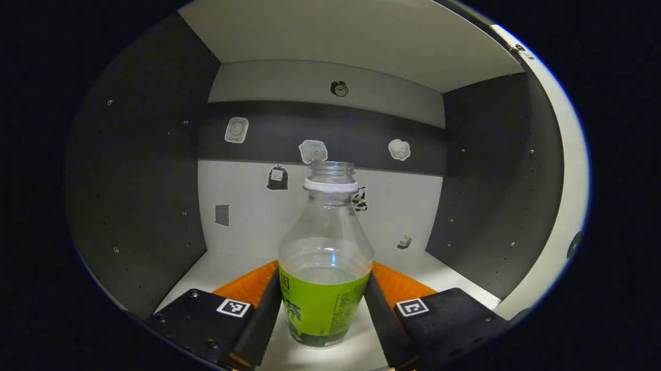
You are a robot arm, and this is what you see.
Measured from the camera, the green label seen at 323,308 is 3.5 inches away.
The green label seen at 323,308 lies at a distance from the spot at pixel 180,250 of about 9.5 inches.
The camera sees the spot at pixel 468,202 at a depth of 10.1 inches.
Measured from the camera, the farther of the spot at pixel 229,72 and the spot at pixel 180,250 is the spot at pixel 229,72.
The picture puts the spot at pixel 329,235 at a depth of 3.9 inches.
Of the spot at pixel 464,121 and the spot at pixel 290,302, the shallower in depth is the spot at pixel 290,302.
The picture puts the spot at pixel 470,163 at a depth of 10.0 inches.
